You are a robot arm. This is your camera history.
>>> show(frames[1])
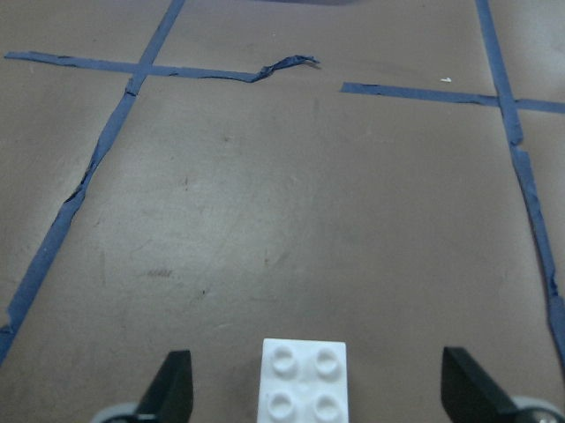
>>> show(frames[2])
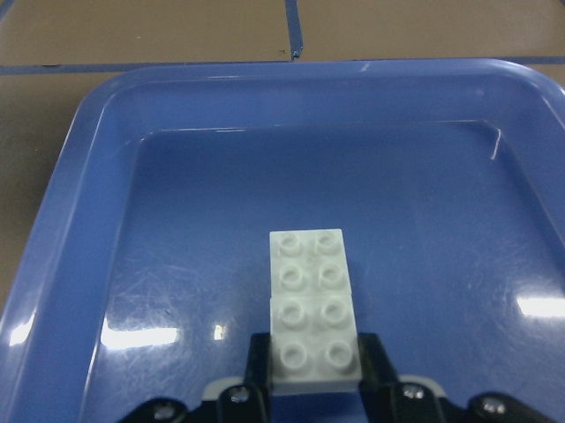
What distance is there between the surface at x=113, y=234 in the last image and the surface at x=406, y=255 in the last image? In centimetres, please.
Just about 14.2 cm.
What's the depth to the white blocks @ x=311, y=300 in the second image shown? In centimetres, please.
Somewhere near 16.2 cm.
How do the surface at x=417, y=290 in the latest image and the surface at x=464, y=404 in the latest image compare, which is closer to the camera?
The surface at x=464, y=404 in the latest image, by the look of it.
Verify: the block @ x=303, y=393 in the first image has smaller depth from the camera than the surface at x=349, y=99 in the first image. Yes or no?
Yes
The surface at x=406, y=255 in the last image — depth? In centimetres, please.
Looks like 19.8 cm.
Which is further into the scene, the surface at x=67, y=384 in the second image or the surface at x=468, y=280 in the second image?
The surface at x=468, y=280 in the second image is the more distant one.
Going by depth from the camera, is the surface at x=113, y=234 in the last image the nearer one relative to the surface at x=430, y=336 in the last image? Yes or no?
No
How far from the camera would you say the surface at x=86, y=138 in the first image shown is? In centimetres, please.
It's roughly 24.2 cm from the lens.
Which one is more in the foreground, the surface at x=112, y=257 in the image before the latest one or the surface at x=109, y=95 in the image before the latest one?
The surface at x=112, y=257 in the image before the latest one is in front.
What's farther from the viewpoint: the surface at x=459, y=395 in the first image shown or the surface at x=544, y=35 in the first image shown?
The surface at x=544, y=35 in the first image shown sits farther back.
